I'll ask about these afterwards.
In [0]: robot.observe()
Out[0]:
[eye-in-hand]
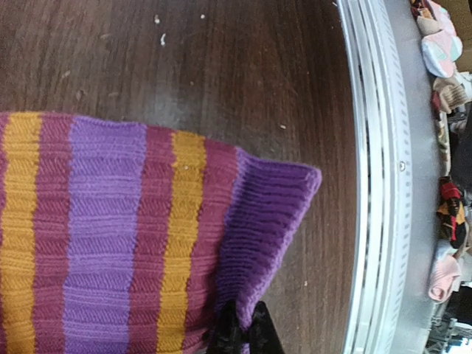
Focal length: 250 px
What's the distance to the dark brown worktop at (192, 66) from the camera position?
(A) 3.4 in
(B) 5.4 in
(A)
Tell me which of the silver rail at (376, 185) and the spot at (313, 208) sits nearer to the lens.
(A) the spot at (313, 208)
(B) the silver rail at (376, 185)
(A)
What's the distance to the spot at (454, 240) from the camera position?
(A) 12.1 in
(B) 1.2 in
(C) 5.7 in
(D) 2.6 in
(A)
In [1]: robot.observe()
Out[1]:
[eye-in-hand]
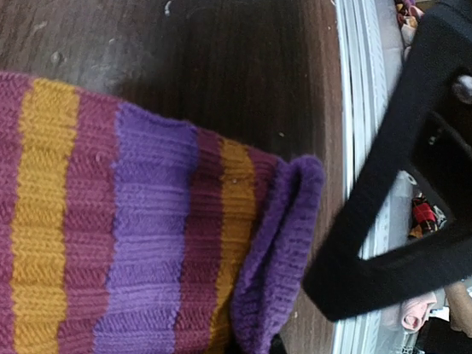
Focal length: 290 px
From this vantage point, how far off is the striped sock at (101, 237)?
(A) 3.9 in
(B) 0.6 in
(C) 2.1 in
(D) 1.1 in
(C)
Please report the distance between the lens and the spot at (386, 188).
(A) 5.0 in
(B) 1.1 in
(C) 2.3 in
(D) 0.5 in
(C)
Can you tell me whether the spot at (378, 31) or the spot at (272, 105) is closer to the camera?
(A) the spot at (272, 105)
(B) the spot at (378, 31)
(A)
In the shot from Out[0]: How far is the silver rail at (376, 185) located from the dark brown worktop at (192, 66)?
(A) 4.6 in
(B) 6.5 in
(B)
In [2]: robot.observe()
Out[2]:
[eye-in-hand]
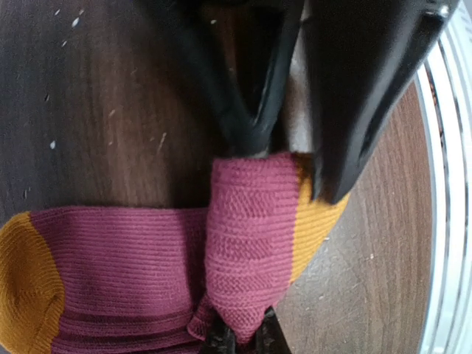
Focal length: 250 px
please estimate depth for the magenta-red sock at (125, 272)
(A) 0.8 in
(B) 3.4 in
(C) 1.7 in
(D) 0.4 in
(B)
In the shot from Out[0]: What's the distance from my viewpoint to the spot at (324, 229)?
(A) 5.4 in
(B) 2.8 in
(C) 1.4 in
(A)
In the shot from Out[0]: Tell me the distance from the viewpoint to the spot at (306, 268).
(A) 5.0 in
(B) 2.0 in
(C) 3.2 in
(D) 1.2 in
(A)
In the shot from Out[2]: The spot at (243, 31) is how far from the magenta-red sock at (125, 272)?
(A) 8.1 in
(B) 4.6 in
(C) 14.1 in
(B)
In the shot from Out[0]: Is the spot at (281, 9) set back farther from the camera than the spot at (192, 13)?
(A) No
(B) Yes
(B)
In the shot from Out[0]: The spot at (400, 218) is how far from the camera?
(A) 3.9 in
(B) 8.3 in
(B)
